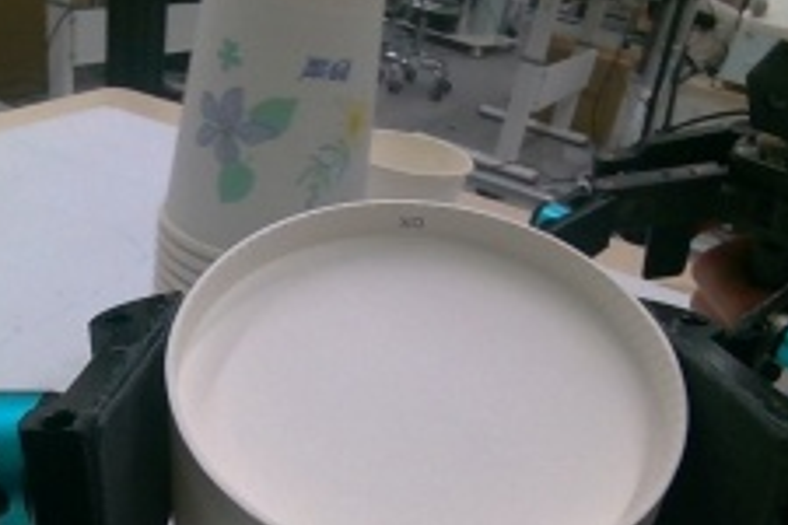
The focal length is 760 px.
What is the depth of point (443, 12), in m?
4.135
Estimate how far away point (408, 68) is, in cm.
375.0
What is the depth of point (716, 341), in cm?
9.6
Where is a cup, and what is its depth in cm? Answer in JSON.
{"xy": [411, 502], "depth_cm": 7.9}
